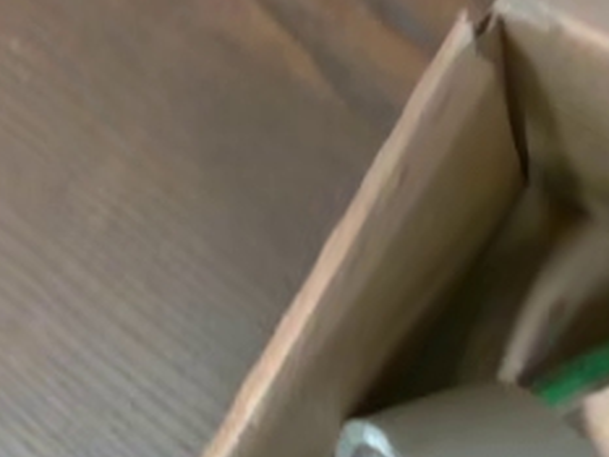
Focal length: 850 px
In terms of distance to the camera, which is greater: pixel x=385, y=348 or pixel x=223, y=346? pixel x=223, y=346
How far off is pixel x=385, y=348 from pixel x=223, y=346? 3 inches
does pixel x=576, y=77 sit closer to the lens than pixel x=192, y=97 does yes
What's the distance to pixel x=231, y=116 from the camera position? 8 inches
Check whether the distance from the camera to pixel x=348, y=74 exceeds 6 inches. yes
